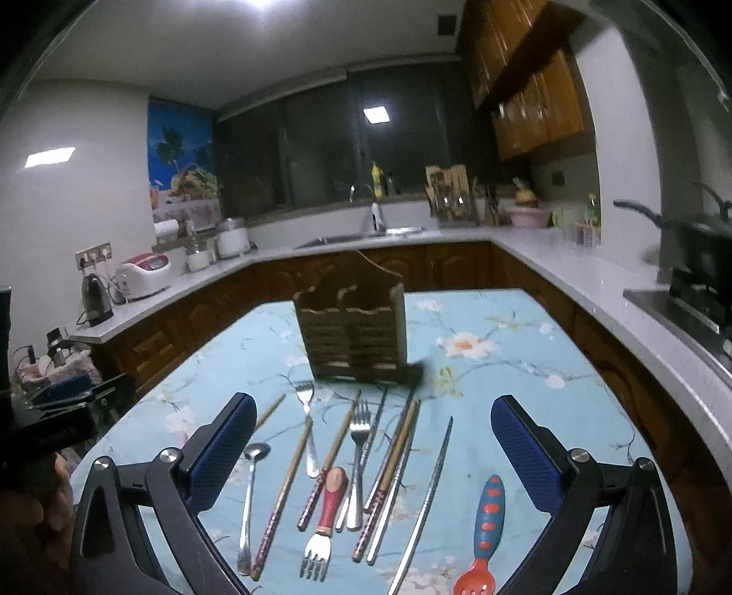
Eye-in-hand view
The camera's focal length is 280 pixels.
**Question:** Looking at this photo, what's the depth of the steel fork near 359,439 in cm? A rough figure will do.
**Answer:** About 29 centimetres.

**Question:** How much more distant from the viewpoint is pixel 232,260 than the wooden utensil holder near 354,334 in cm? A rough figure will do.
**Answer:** 130 centimetres behind.

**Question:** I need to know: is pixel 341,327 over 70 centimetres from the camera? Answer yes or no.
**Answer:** no

